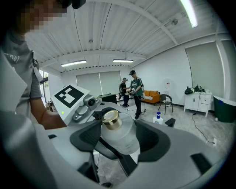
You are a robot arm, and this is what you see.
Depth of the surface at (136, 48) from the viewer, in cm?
Roughly 207 centimeters.
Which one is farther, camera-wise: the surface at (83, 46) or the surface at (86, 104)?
The surface at (83, 46), I'd say.
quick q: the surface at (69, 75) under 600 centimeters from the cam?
Yes.
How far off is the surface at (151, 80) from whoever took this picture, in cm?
Roughly 295 centimeters.
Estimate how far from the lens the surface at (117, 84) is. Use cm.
About 445 centimeters.
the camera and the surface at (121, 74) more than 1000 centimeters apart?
No.
